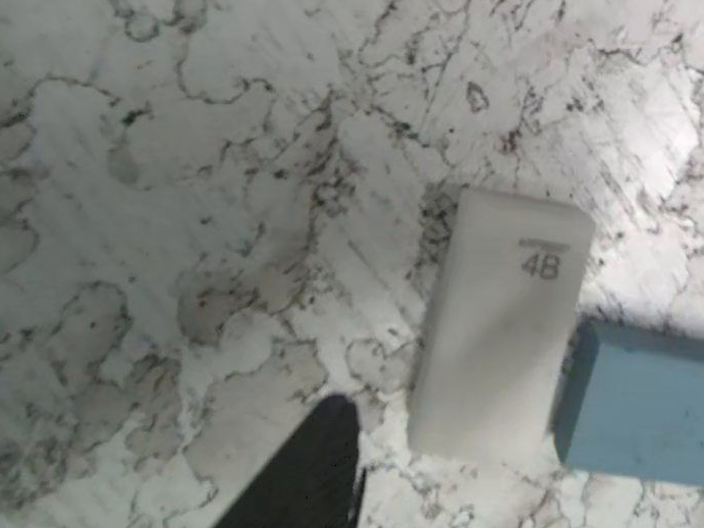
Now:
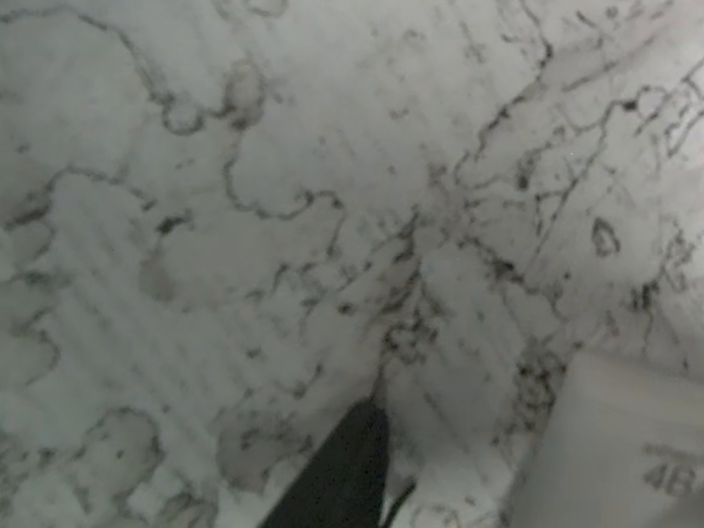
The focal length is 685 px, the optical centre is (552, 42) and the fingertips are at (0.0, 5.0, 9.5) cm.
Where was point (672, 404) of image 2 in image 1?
[543, 223]
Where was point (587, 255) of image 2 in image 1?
[465, 112]
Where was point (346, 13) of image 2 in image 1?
out of view
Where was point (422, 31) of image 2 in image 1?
out of view
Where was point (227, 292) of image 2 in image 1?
[182, 169]
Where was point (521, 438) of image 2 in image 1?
[428, 270]
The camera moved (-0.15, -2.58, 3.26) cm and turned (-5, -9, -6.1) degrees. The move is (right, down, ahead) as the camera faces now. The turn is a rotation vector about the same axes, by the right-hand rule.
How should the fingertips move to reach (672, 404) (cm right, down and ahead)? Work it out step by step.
In image 1: (543, 223)
Lens distortion: small
Without the rotation = (543, 223) rotated by (5, 9, 6.1) degrees = (634, 165)
Shift in y = 165 − 404 = -239 px
Pixels from centre = 165 − 42 = 123 px
Depth = (focal length × move down − pixels from centre × move ahead) / shift = (685 × (-2.58) − 123 × 3.26) / (-239) = (-1767.3 − 400.98) / (-239) = -2168.28 / (-239) = 9.1 cm
Right of the camera ≈ 1.6 cm
Down from the camera ≈ 4.5 cm
From the fingertips = (right, down, depth) − fingertips = (1.6, 4.5, 9.1) − (0.0, 5.0, 9.5) = (1.6, -0.5, -0.4) cm
Is that point where the fingertips would close? yes
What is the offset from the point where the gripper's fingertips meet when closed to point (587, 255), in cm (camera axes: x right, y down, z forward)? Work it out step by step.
In image 1: (465, 112)
Lens distortion: small
Without the rotation = (465, 112) rotated by (5, 9, 6.1) degrees = (569, 48)
Shift in y = 48 − 255 = -207 px
Pixels from centre = 48 − 42 = 6 px
Depth = (focal length × move down − pixels from centre × move ahead) / shift = (685 × (-2.58) − 6 × 3.26) / (-207) = (-1767.3 − 19.56) / (-207) = -1786.86 / (-207) = 8.6 cm
Right of the camera ≈ 0.4 cm
Down from the camera ≈ 2.5 cm
From the fingertips = (right, down, depth) − fingertips = (0.4, 2.5, 8.6) − (0.0, 5.0, 9.5) = (0.4, -2.5, -0.9) cm
Is that point where the fingertips would close? no
